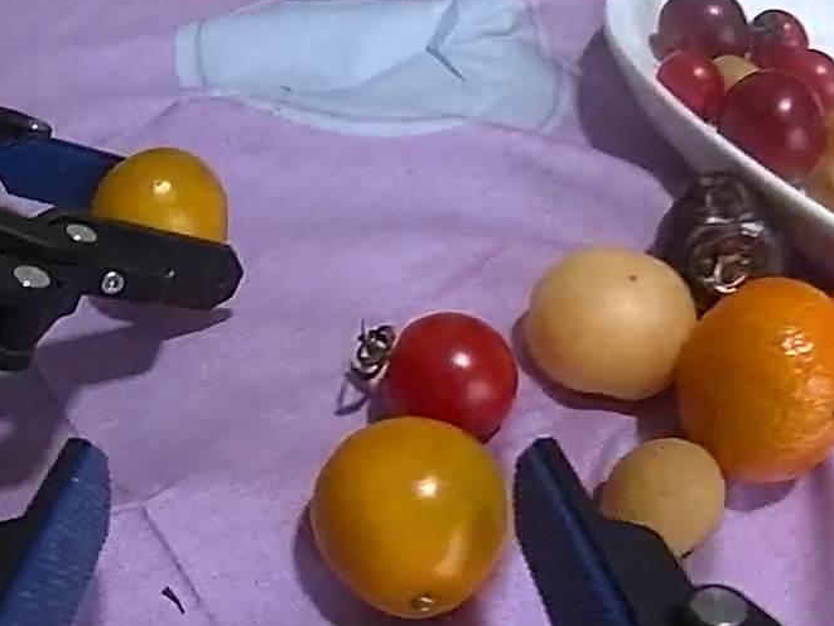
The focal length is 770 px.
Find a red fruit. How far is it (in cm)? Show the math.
Pixel: (452, 371)
Endpoints: (389, 356), (517, 389)
Size in the image = √((517 − 389)² + (389 − 356)²) = 132 px
Real size ≈ 3.0 cm
Depth = focal length × real size ÷ size in the image = 770 × 3.0 ÷ 132 = 17.5 cm
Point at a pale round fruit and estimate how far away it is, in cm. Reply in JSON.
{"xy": [610, 321], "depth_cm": 17.6}
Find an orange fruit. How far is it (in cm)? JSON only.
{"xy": [408, 516], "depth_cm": 13.3}
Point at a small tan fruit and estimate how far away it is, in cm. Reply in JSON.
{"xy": [660, 497], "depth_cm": 14.5}
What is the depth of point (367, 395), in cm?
19.1
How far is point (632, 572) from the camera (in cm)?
8.2
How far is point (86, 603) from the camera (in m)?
0.149
